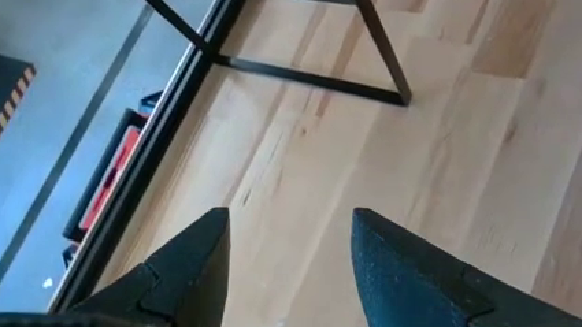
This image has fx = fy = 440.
point 86,244 distance from viewpoint - 40.6 cm
point 140,90 to point 19,81 straight line - 87.7 cm
depth offset point 140,90 relative to point 541,26 - 145.2 cm
point 560,88 depth value - 31.5 cm
point 384,67 camera range - 37.3 cm
point 126,285 depth (from camera) - 6.5 cm
estimated 3D distance, point 541,26 to point 126,285 - 36.1 cm
point 19,81 range from camera - 217.1 cm
